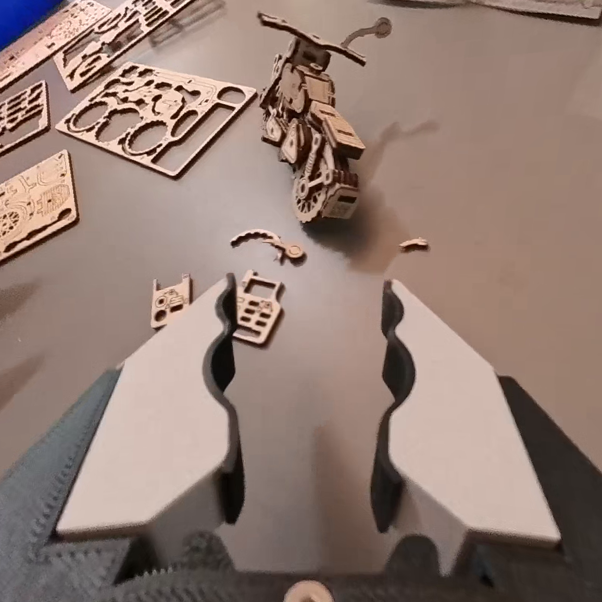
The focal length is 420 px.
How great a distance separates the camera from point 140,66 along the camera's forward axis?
38.1cm

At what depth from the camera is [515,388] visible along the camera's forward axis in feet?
0.28

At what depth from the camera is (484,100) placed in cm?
23.7

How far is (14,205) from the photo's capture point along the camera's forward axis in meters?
0.32

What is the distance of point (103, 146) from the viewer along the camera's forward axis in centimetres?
32.5

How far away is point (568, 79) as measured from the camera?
22.6 centimetres

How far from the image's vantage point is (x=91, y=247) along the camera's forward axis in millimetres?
271

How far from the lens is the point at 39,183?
32.4cm

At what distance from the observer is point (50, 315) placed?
0.817ft

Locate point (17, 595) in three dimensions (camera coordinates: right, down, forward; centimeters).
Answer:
(-3.7, 3.8, 5.4)

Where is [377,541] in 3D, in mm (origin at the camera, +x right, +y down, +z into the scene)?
(27, 83, 140)
